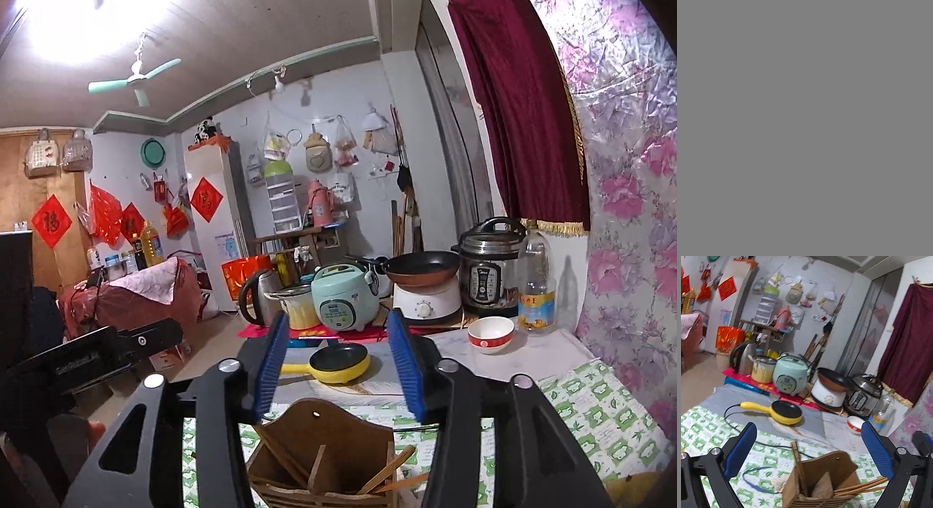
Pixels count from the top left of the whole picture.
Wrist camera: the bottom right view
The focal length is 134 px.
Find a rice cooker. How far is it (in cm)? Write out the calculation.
Position in the image: (790, 377)
Endpoints: (785, 393), (796, 355)
Span in the image = sqrt((796 - 785)^2 + (393 - 355)^2) = 40 px
Actual span: about 24.0 cm
Depth = focal length * actual span / span in the image = 134 * 24.0 / 40 = 80.4 cm
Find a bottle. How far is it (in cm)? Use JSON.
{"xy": [882, 412], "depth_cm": 70.1}
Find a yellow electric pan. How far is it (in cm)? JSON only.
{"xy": [786, 412], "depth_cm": 58.9}
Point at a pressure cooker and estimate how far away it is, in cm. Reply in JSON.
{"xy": [865, 394], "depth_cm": 80.1}
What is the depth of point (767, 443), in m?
0.42
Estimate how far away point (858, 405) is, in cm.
82.5
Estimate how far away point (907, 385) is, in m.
0.68
